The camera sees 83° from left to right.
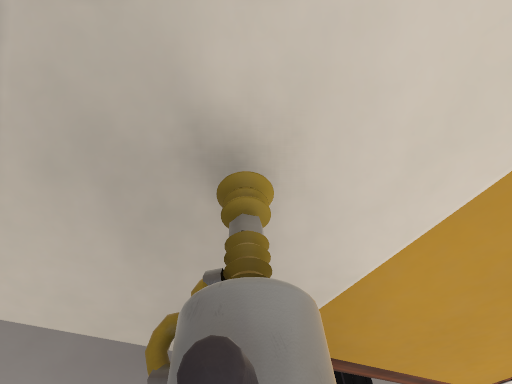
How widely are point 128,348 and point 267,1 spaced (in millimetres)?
1203

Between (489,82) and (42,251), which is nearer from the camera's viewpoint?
(489,82)

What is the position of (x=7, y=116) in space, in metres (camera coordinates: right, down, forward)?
(-0.106, -0.032, 0.123)

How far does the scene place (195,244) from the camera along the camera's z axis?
0.18 metres

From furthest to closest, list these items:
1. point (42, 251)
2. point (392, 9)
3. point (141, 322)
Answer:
point (141, 322) > point (42, 251) > point (392, 9)

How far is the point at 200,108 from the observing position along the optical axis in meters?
0.12

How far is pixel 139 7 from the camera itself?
0.10m

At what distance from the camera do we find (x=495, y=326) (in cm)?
40.2

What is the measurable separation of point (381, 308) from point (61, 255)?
34.2 centimetres

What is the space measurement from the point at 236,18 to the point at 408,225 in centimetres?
15.3

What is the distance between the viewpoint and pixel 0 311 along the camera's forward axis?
0.22 meters

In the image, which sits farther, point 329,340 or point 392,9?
point 329,340

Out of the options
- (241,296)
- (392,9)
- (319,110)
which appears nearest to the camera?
(241,296)

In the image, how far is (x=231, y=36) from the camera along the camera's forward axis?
0.352 ft

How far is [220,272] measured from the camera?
0.09 metres

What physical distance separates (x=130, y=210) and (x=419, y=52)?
0.16 m

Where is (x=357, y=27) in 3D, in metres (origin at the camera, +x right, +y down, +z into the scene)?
(0.038, -0.062, 0.108)

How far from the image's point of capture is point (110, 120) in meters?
0.13

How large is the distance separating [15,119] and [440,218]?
229 mm

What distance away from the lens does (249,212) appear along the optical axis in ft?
0.36

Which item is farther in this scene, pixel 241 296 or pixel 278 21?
pixel 278 21

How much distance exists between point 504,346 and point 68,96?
2.094 feet

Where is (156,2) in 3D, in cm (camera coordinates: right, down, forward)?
(-3.4, -6.6, 9.9)
